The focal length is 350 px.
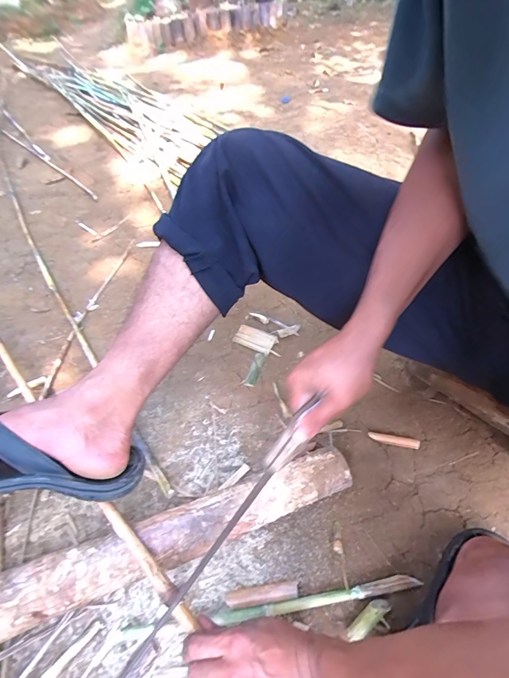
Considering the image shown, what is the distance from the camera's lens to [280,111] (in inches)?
69.41

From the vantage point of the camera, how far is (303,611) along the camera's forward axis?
40.9 centimetres

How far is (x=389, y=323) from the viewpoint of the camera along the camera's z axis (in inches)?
13.20

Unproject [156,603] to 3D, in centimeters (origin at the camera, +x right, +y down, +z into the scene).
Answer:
(-11.9, 32.3, 42.4)

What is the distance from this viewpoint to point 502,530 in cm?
45.3

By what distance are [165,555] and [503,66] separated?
20.67 inches

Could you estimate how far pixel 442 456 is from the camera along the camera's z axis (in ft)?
1.71

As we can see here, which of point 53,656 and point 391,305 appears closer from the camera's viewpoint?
point 391,305

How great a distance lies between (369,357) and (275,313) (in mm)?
450

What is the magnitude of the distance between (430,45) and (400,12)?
3.4 cm

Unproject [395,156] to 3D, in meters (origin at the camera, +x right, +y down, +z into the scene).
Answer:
(0.514, -0.665, 1.265)

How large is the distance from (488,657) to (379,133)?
64.53 inches

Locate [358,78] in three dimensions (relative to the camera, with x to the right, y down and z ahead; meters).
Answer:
(0.634, -1.588, 2.116)

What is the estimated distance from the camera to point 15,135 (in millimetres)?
1898

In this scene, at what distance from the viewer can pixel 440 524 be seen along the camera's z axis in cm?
45.6

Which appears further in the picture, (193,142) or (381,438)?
(193,142)

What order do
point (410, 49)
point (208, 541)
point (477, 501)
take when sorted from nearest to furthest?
point (410, 49) < point (208, 541) < point (477, 501)

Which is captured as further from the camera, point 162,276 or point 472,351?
point 162,276

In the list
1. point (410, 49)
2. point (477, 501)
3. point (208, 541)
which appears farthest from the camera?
point (477, 501)

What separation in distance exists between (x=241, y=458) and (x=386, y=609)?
256 millimetres

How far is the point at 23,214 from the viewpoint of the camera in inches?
45.38

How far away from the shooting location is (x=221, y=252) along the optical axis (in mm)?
446

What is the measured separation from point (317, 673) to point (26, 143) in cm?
233.8
